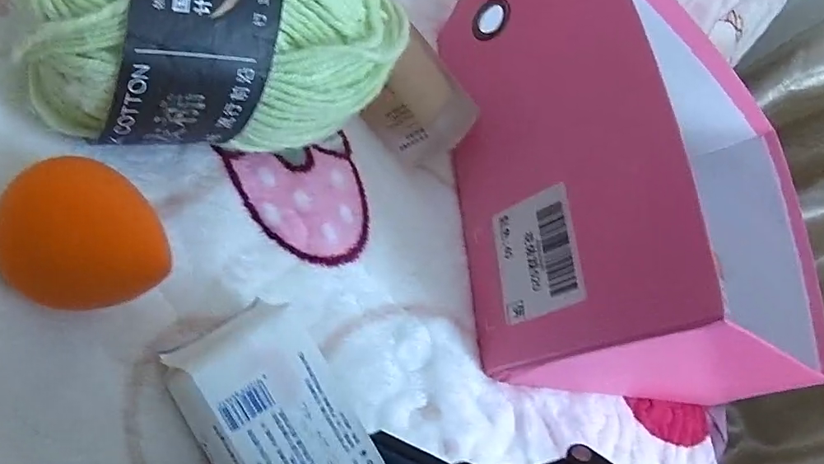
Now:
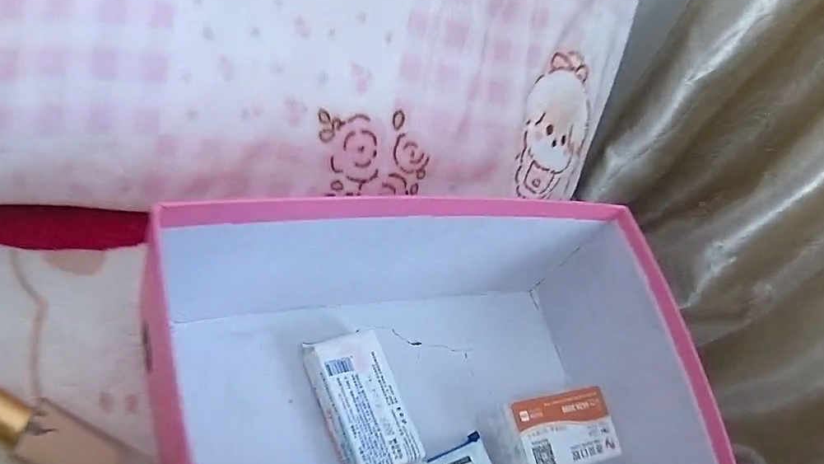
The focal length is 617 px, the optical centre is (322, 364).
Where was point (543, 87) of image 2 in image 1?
[719, 27]
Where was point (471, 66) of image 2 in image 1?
out of view
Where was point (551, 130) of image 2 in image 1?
hidden
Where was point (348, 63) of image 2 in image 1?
out of view
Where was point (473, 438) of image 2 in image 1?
hidden
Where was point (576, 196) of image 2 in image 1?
hidden
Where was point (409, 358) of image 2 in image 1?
hidden
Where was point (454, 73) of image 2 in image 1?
out of view
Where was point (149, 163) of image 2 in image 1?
out of view
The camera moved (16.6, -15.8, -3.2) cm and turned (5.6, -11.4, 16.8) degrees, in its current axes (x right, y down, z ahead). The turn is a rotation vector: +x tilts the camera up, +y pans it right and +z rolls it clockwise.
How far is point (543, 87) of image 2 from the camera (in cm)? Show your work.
In image 1: (719, 27)
Lens distortion: too large to triangulate
Estimated depth ≈ 38.9 cm
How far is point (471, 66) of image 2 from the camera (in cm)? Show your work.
In image 1: out of view, so can't triangulate
Estimated depth ≈ 35.1 cm
